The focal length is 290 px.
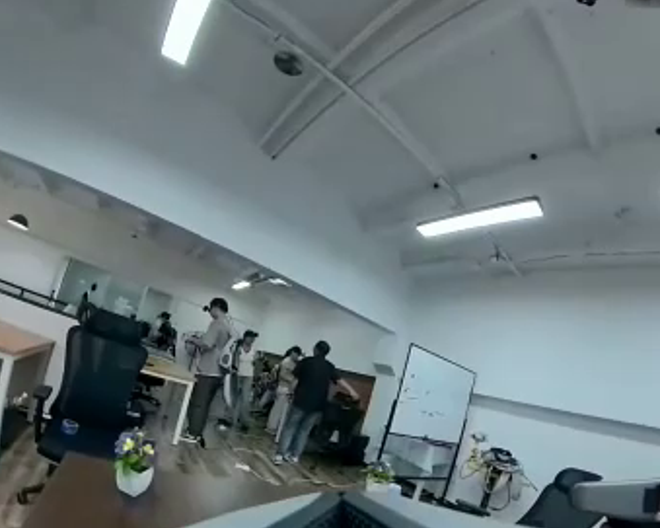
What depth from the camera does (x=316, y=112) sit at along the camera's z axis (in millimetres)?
2892

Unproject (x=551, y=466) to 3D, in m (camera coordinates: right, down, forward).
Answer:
(2.314, 1.900, 2.065)

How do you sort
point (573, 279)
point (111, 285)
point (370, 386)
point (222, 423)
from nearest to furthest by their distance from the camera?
point (573, 279) < point (222, 423) < point (370, 386) < point (111, 285)

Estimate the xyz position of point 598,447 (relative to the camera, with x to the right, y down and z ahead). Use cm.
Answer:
(264.1, 155.9, 184.1)

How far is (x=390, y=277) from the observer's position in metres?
4.374

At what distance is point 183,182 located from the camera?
115.50 inches

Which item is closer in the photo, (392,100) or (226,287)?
(392,100)

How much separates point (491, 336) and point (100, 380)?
3.913 metres

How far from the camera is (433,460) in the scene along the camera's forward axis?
8.516 ft

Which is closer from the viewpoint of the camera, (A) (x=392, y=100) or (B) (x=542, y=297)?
(A) (x=392, y=100)

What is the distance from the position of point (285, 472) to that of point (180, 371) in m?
1.678

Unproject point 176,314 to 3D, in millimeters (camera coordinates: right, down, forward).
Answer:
(-2999, 862, 5331)

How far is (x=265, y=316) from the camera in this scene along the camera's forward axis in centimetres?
621.4

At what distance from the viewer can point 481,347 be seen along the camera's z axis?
3.326 m

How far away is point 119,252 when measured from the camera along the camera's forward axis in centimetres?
552.5

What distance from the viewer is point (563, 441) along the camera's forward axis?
213.1cm

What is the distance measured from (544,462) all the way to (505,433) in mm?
550

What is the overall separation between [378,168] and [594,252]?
250.6cm

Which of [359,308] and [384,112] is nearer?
[384,112]

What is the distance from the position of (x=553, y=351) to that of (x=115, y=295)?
7340mm

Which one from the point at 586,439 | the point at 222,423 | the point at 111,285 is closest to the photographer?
the point at 586,439

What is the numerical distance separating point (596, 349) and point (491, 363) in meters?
1.205

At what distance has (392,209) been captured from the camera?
388.5cm
